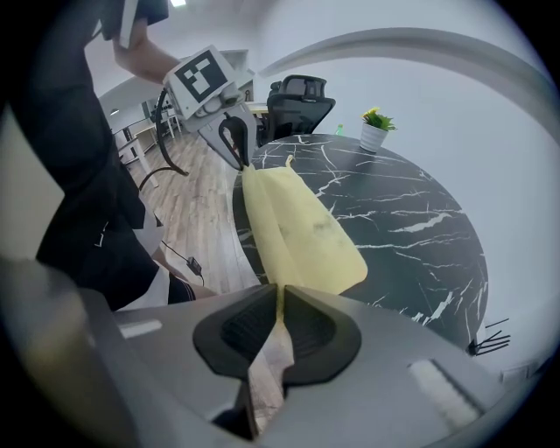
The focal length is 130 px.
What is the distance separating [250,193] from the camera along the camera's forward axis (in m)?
0.199

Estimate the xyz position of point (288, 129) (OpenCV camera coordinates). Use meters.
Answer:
(0.048, -0.783, 0.988)

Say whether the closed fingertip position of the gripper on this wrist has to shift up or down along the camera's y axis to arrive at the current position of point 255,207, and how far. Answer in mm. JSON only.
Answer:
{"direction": "up", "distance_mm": 72}

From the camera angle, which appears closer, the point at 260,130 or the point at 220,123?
the point at 220,123

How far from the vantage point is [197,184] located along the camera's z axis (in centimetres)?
145.8

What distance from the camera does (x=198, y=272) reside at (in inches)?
31.06

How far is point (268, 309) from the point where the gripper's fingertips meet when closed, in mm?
23

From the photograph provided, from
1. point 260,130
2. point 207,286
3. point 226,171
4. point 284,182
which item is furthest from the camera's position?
point 226,171

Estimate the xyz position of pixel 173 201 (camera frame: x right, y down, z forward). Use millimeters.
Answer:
(-1249, -222, 1251)

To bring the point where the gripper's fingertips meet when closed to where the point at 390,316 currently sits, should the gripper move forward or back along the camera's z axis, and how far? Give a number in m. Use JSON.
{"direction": "back", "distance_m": 0.061}

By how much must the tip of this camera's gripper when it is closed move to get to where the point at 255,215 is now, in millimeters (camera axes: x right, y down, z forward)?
(-30, -60, 67)

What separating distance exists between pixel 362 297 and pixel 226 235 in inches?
41.02

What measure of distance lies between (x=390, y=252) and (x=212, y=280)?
0.952 meters

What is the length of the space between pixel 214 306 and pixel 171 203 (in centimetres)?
172.5

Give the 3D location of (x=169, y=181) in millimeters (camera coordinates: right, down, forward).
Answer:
(-1642, -573, 1521)

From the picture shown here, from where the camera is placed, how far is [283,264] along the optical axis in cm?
13.1

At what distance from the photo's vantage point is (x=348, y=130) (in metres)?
1.006

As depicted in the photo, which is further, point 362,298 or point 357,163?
point 357,163

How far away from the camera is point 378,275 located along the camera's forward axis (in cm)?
13.9

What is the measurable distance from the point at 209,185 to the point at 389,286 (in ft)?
5.673

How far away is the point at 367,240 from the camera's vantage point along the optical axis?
0.569ft

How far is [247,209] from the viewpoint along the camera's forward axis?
19.0cm

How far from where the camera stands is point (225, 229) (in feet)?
3.434

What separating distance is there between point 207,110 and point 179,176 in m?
2.084

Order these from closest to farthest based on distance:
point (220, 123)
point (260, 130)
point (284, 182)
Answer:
1. point (220, 123)
2. point (284, 182)
3. point (260, 130)

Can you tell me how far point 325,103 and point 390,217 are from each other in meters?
0.989
